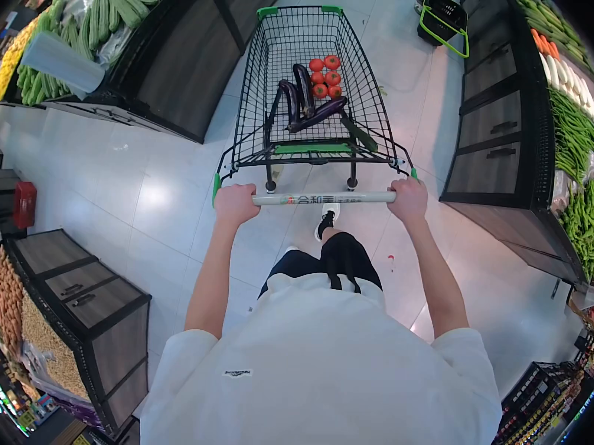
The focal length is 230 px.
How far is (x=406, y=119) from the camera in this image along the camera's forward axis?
1321mm

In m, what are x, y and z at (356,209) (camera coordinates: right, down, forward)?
(0.375, -0.083, 1.405)

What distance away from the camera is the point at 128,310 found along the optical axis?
1155 mm

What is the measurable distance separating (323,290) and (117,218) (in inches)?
67.64

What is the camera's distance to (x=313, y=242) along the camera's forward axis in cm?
140.9

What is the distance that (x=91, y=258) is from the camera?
1.438 metres

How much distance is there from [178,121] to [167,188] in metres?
0.501

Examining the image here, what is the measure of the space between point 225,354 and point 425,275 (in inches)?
16.10

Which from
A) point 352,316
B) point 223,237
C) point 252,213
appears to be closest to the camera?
point 352,316

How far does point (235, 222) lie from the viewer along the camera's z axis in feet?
1.607

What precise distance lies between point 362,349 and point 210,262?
32.7 cm

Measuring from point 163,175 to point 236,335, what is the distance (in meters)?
1.382

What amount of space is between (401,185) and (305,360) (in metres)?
0.442

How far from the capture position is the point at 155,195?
1.339 meters

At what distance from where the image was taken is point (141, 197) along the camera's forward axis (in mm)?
1344

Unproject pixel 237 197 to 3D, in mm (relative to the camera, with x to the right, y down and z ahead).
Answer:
(-134, -57, 504)

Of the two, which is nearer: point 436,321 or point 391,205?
point 436,321

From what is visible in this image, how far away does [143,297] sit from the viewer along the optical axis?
4.262 ft

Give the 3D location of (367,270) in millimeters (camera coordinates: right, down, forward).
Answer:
(207, 138, 633)

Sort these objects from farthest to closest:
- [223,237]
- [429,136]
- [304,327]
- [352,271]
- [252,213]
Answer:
[429,136]
[352,271]
[252,213]
[223,237]
[304,327]

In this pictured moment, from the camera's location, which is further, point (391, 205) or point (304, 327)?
point (391, 205)

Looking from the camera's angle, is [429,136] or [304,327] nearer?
[304,327]

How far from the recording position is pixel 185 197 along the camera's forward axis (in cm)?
134.7
